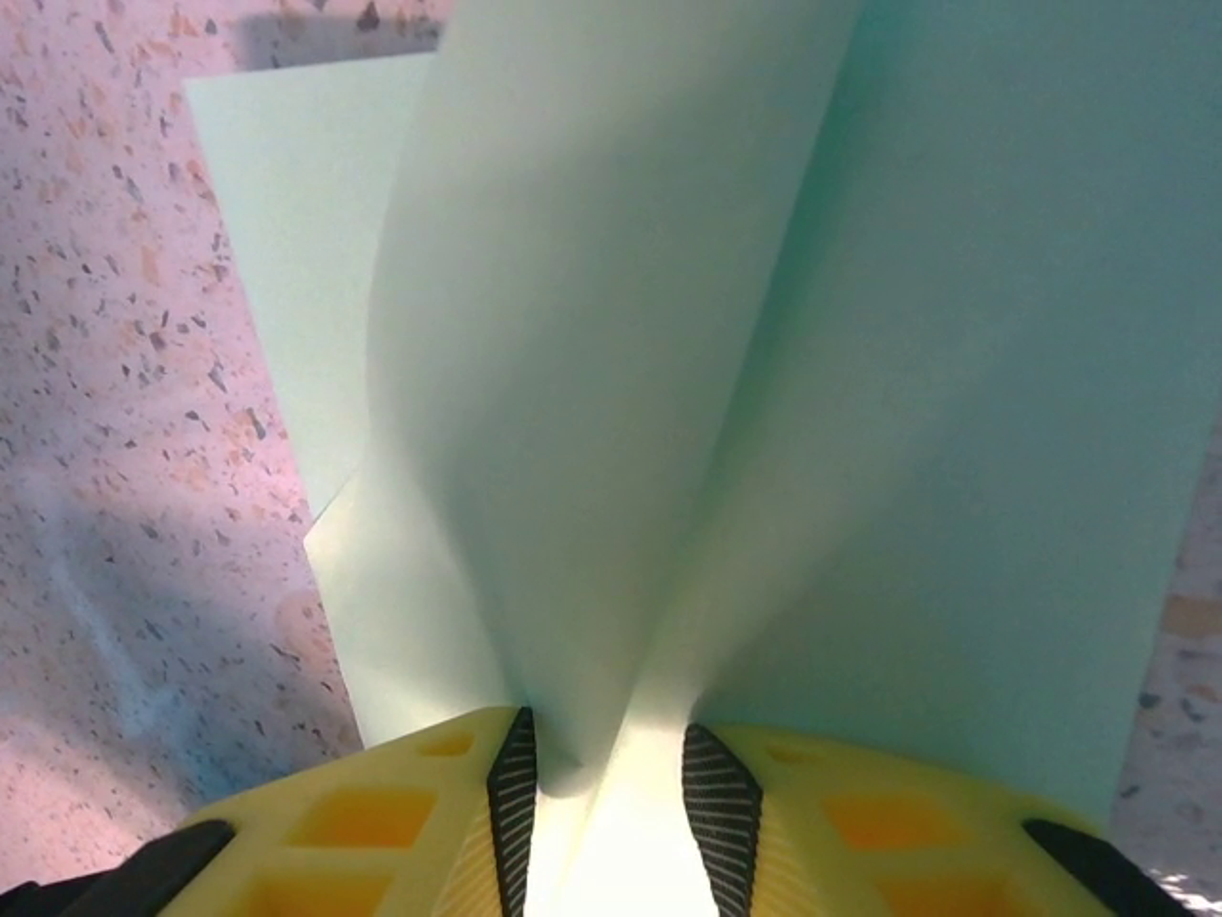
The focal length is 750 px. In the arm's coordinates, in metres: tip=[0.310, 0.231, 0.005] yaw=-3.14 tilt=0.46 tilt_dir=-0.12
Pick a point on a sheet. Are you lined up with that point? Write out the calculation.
Sheet: at (631, 383)
Spot straight below the gripper: (629, 736)
Error right in the image: about 0.001 m
Error up in the image: about 0.046 m
Image right, in the arm's axes = (cos(yaw), sin(yaw)) = (cos(-3.14), sin(-3.14)) = (-1.000, -0.002)
Image up, in the arm's axes = (-sin(yaw), cos(yaw)) = (0.002, -1.000)
Move = error right * image right + error up * image up = 0.001 * (-1.000, -0.002) + 0.046 * (0.002, -1.000) = (-0.001, -0.046) m
Target = tip + move = (0.310, 0.231) + (-0.001, -0.046) = (0.309, 0.185) m
Distance to move = sqrt((-0.001)^2 + (-0.046)^2) = 0.046 m
Lined up (within 0.02 m)? 0.046 >= 0.02, so no
